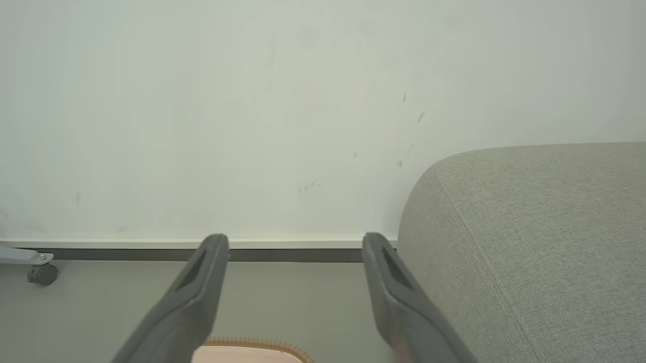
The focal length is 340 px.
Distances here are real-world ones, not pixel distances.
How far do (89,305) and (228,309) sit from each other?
33.4 cm

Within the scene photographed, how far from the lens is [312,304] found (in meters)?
0.705

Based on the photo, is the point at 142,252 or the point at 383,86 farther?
the point at 142,252

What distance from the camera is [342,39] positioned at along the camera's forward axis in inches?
24.34

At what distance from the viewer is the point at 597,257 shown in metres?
0.277

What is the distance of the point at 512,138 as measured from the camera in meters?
0.665

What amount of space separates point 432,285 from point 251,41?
1.656 feet

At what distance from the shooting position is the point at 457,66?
622 mm

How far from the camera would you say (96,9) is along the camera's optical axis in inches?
24.33

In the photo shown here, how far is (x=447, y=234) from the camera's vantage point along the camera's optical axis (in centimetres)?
40.0

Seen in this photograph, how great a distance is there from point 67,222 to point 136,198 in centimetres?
22.2

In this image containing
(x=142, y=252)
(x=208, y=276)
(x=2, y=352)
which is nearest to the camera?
(x=208, y=276)

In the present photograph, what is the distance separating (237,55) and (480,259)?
1.738 ft

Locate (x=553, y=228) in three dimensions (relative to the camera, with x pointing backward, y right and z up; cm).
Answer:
(-32.2, 21.8, -4.4)

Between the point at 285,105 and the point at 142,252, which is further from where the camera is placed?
the point at 142,252

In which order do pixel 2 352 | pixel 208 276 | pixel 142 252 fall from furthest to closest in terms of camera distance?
1. pixel 142 252
2. pixel 2 352
3. pixel 208 276

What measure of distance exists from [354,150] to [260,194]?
229 mm

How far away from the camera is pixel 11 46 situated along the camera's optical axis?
0.648 meters

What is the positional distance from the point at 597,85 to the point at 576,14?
0.420 feet

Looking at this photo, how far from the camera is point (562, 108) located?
638 millimetres

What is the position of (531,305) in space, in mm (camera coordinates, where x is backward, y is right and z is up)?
(-262, 168, -99)

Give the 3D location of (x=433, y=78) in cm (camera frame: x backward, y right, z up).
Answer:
(-63.3, 19.3, 17.9)
